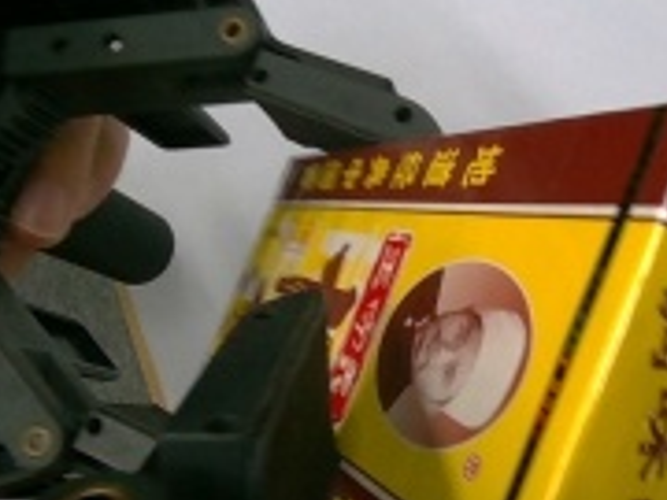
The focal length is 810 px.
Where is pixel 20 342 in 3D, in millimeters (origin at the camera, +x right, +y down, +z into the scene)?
(-56, 17, 155)

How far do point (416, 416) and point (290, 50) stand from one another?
84 millimetres

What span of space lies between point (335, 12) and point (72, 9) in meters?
0.197

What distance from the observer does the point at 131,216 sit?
0.831 feet

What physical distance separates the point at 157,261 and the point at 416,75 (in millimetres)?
125

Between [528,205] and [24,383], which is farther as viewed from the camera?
[24,383]

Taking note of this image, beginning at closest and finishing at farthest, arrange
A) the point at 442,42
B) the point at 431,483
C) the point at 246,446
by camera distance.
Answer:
1. the point at 246,446
2. the point at 431,483
3. the point at 442,42

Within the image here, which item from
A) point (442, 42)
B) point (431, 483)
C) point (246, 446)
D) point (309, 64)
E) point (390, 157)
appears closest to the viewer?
point (246, 446)

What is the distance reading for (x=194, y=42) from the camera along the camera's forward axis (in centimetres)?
15.6

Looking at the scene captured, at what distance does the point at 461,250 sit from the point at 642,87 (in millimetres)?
196

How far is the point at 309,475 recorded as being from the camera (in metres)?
0.091

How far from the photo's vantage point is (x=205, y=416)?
0.070 m

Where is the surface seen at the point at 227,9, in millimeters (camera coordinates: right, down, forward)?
(-19, -44, 156)

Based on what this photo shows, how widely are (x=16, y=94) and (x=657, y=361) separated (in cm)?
13.4

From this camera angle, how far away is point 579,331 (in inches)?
3.18

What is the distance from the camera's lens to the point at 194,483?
68mm

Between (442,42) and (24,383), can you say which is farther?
(442,42)

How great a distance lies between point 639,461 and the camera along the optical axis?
0.256 feet

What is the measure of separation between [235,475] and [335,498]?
0.150 feet

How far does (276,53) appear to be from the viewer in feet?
0.505

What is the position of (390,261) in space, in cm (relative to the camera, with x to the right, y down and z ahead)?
(0.9, 0.2, 12.0)

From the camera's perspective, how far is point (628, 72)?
0.275m

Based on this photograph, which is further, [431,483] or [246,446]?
[431,483]
